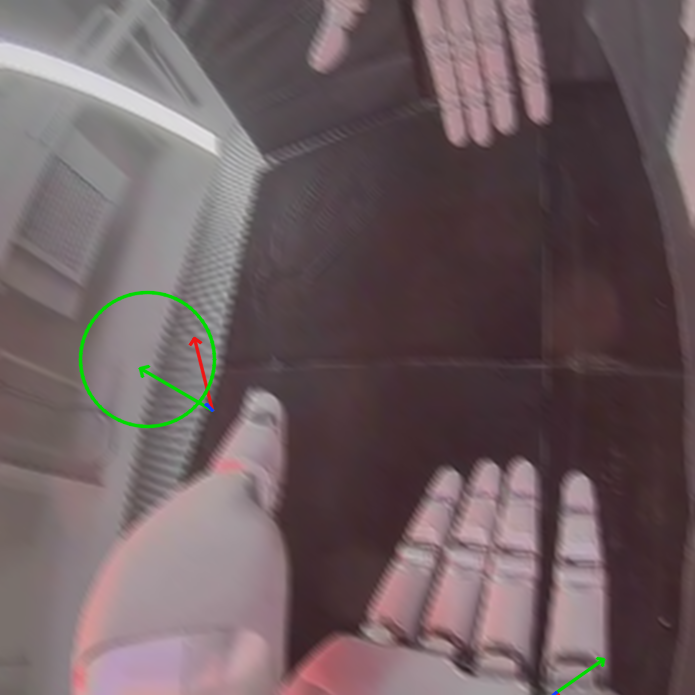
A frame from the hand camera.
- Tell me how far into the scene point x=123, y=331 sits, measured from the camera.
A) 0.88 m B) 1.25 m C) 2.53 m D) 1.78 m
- D) 1.78 m
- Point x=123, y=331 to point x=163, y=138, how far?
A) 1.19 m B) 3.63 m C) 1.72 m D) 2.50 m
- A) 1.19 m
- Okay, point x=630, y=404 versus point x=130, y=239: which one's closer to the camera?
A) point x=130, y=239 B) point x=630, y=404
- B) point x=630, y=404
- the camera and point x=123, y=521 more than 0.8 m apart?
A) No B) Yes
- B) Yes
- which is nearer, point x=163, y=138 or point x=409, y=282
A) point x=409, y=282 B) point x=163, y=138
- A) point x=409, y=282
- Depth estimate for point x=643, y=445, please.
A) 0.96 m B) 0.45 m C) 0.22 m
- B) 0.45 m
